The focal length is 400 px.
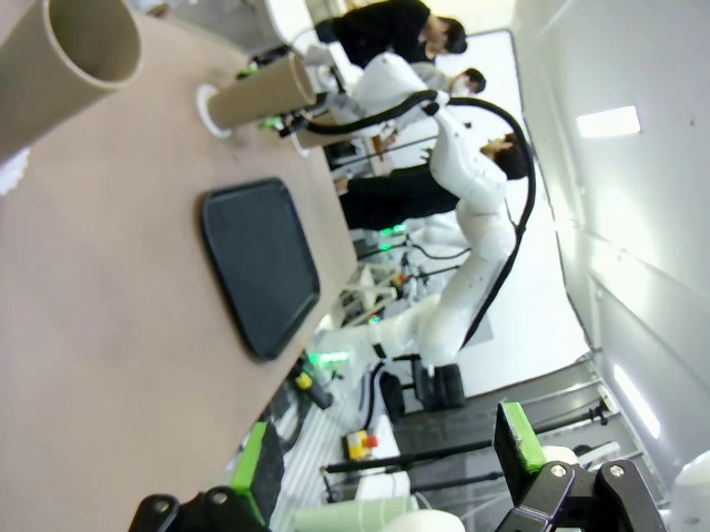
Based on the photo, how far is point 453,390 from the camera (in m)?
3.553

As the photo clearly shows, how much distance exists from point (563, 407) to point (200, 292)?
450.0cm

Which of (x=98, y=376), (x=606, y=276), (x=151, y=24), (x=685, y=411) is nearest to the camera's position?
(x=98, y=376)

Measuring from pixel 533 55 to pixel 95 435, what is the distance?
14.112 ft

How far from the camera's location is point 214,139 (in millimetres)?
585

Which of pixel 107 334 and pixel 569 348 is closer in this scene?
pixel 107 334

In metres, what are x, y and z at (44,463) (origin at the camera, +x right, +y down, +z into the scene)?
(-0.235, 0.144, 0.214)

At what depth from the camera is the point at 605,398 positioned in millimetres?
714

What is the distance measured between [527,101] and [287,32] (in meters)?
3.343

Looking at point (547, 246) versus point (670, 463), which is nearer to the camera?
point (670, 463)

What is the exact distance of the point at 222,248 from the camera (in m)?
0.543

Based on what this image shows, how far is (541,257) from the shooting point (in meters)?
4.147

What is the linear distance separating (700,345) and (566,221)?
2417 mm

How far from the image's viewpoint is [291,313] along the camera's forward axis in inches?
28.02

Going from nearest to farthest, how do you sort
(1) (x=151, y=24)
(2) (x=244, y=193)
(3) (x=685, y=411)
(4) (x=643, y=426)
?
(1) (x=151, y=24)
(2) (x=244, y=193)
(3) (x=685, y=411)
(4) (x=643, y=426)

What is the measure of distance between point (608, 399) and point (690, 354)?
96.35 inches

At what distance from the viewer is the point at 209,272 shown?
0.506 m

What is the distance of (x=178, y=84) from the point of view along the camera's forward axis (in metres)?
0.505

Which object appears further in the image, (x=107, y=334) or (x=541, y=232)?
(x=541, y=232)

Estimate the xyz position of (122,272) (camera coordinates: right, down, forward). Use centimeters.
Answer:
(-23.2, -0.1, 35.7)

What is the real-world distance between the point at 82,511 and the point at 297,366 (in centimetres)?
72.4

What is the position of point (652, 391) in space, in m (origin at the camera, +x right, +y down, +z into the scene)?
(2.690, 1.076, 2.828)

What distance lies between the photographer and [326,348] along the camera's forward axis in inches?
44.33
